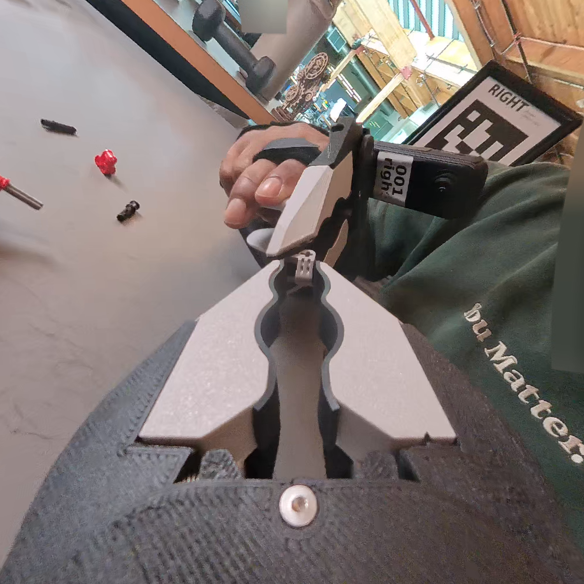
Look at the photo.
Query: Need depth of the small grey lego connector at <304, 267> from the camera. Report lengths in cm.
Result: About 14.5 centimetres.
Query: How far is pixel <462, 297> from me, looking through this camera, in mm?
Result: About 280 millimetres.
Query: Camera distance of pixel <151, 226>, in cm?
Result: About 24.8 centimetres.
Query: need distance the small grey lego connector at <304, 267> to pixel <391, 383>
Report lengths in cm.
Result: About 8.0 centimetres.
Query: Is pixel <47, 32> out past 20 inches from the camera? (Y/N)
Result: N.
